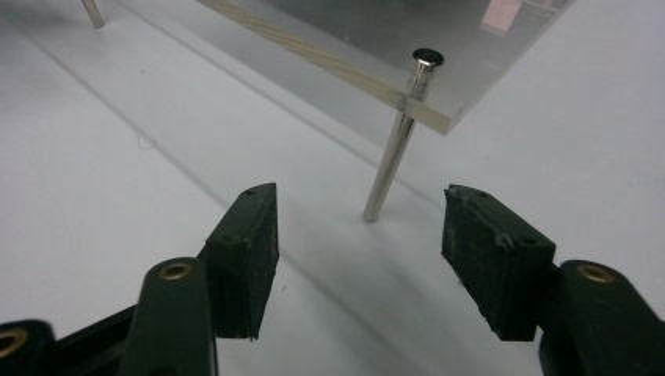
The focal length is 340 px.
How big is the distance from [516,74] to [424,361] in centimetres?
15.2

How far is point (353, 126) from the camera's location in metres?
0.162

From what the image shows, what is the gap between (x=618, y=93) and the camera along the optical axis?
0.171m

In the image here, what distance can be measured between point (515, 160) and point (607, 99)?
68 millimetres

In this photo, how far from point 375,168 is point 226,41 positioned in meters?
0.123

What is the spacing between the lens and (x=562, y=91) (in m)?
0.172

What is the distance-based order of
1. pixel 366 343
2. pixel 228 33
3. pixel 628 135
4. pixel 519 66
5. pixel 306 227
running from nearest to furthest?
pixel 366 343, pixel 306 227, pixel 628 135, pixel 519 66, pixel 228 33

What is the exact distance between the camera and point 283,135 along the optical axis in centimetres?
16.0

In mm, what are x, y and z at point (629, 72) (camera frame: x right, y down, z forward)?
(157, -60, 178)

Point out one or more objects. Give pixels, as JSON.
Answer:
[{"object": "clear acrylic plate", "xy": [330, 30]}]

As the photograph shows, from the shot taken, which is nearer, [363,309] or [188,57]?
[363,309]

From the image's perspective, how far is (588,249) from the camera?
127mm

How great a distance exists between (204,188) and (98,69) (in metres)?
0.110

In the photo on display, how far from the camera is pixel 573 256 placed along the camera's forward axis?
12.6 centimetres

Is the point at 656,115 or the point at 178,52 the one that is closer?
the point at 656,115

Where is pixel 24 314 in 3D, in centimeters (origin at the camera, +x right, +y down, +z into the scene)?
(-10.7, 4.4, 11.8)

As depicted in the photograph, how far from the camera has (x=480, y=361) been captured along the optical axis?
108 millimetres

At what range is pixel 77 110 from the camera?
0.172 m
